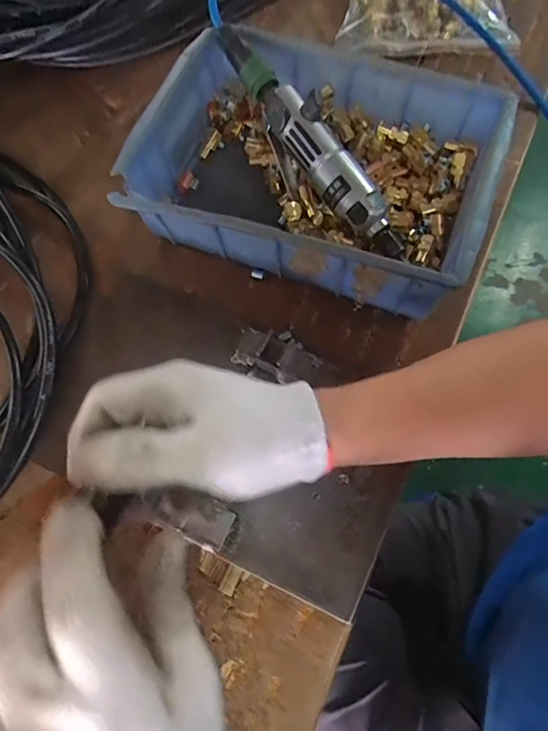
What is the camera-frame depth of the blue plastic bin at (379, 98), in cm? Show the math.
Edges: (140, 117), (488, 227)
Physical size across the line of sight: about 33.1 cm
Size in the image = sqrt((488 - 140)^2 + (227 - 117)^2) = 365 px
Focal length: about 470 px
Distance from the camera = focal length * physical size / size in the image = 470 * 33.1 / 365 = 42.6 cm
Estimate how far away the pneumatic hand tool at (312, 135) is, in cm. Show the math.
Edges: (224, 25), (377, 250)
Physical size across the line of sight: about 24.1 cm
Size in the image = sqrt((377 - 224)^2 + (250 - 25)^2) = 272 px
Distance from the camera = focal length * physical size / size in the image = 470 * 24.1 / 272 = 41.6 cm
